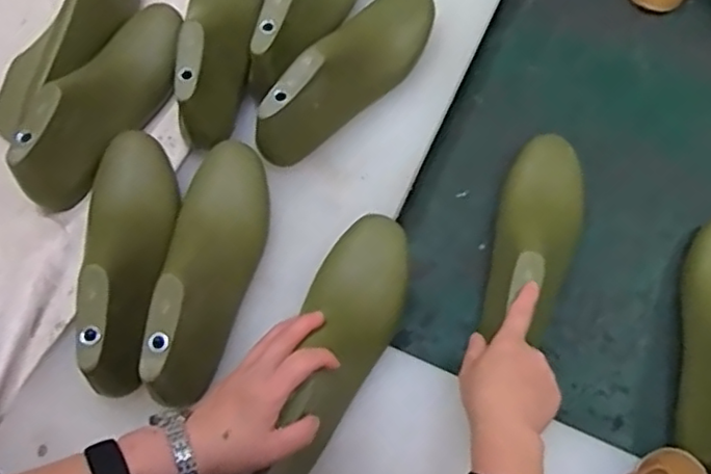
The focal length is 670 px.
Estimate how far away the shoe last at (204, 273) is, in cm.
61.3
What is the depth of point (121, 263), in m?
0.58
